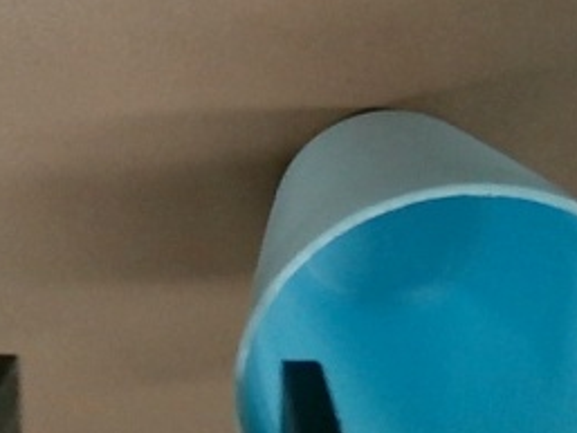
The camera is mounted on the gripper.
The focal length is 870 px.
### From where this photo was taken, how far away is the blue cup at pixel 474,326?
21.8 centimeters

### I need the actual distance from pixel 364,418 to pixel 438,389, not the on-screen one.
2.0 centimeters

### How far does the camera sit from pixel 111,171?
22.1 centimeters

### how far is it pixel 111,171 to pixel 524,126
10.5 centimeters

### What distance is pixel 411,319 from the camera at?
23.2 centimeters

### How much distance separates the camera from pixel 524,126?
22.2 centimeters

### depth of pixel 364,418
20.0 centimeters

